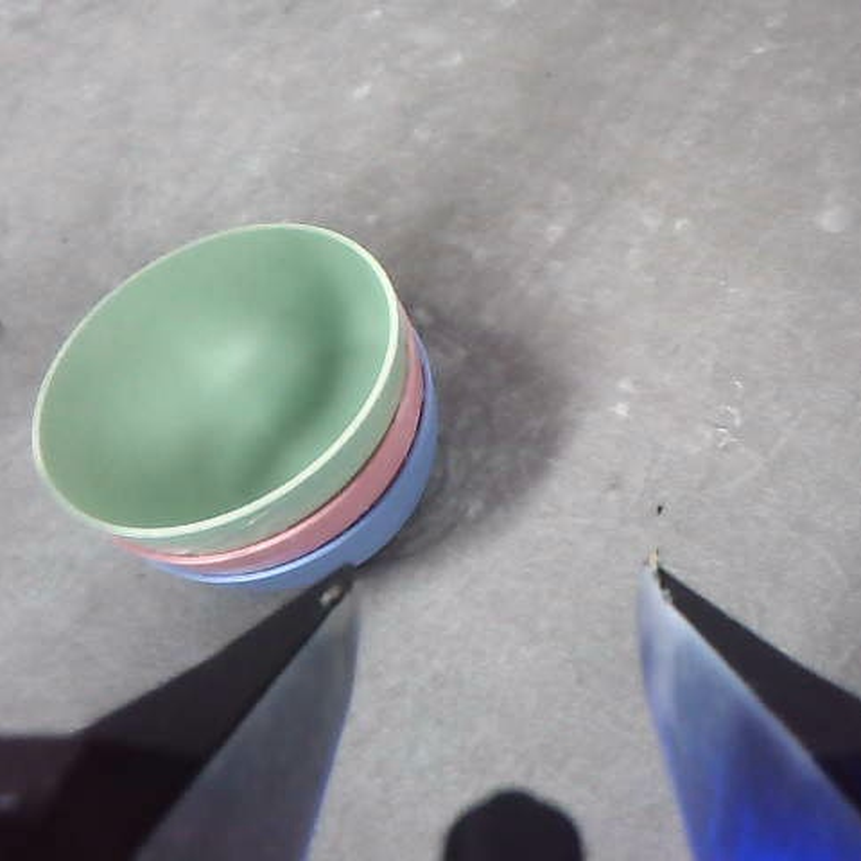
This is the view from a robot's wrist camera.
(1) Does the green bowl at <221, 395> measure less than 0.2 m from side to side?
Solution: yes
